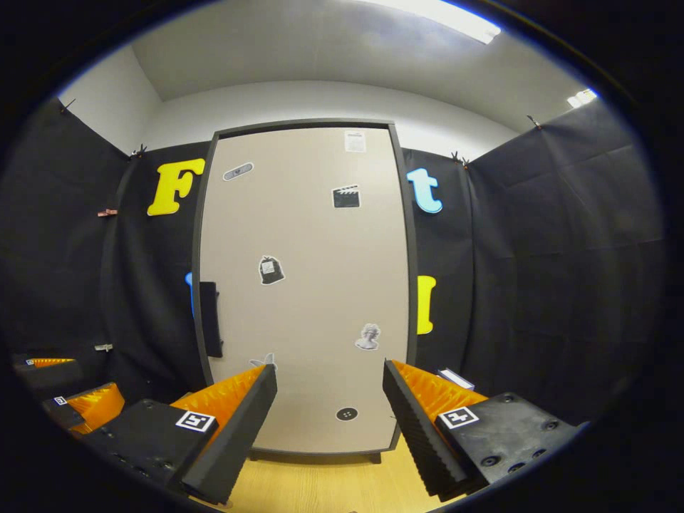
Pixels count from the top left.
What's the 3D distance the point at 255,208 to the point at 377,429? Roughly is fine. 50 cm.
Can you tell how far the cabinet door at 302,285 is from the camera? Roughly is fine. 33 cm.
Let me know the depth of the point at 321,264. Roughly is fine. 33 cm.
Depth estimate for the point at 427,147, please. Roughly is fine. 127 cm.
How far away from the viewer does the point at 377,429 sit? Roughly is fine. 31 cm.
